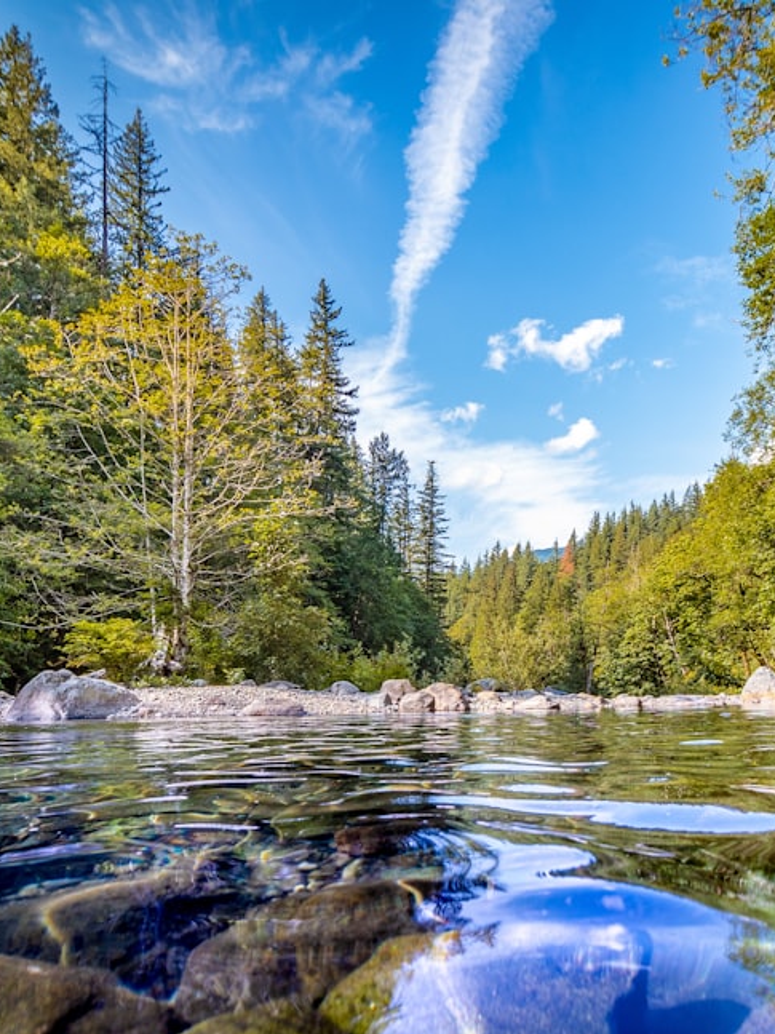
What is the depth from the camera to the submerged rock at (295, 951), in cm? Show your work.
Edge pixels: (180, 979), (416, 927)
Real size across the view ≈ 35.0 cm
Size in the image = √((416 − 180)² + (979 − 927)²) = 242 px
Focal length ≈ 640 px
Distance = focal length × real size ÷ size in the image = 640 × 35.0 ÷ 242 = 92.6 cm
